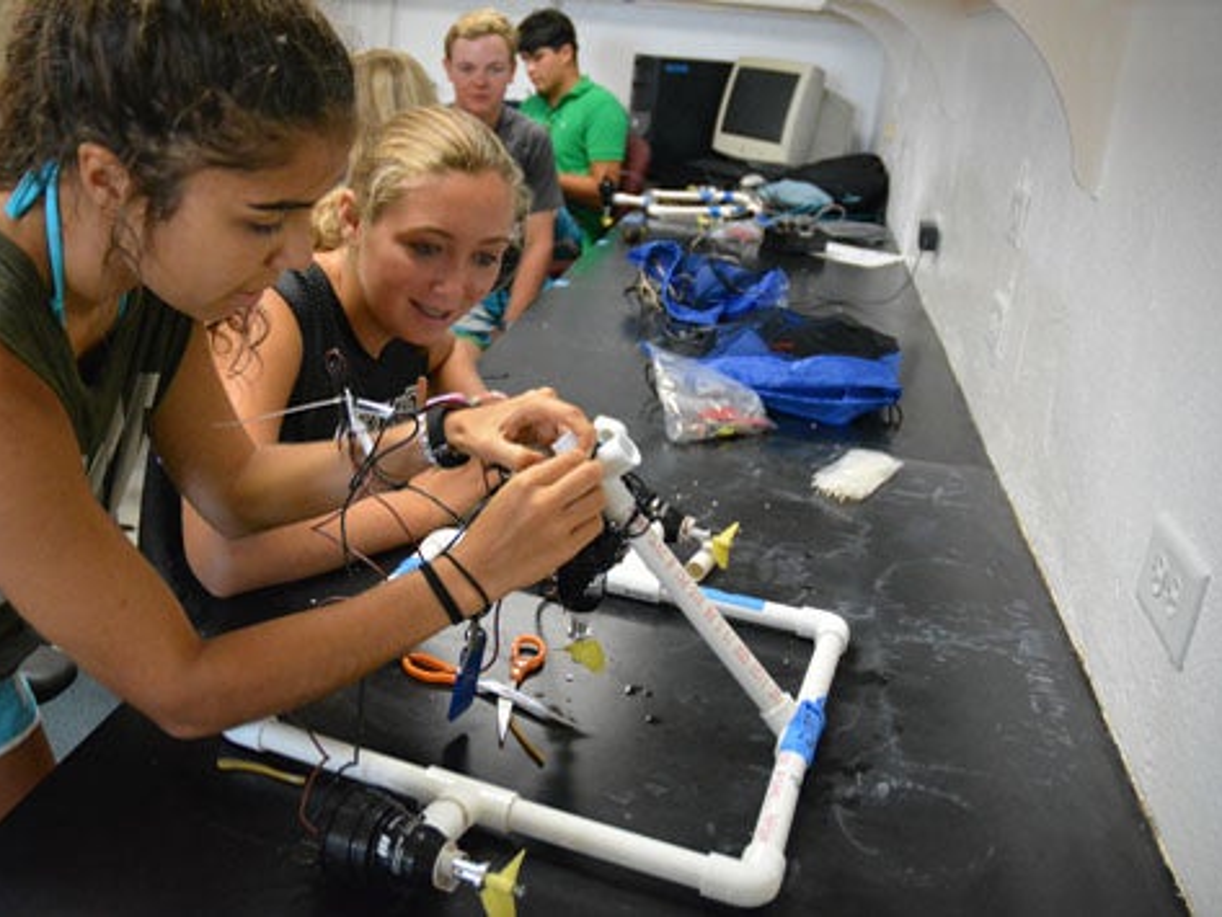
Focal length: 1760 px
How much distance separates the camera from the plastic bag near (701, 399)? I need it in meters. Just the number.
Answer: 2.291
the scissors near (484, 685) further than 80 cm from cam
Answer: yes
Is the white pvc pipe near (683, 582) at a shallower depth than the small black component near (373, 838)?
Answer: no
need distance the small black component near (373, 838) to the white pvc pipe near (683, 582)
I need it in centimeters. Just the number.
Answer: 36.8
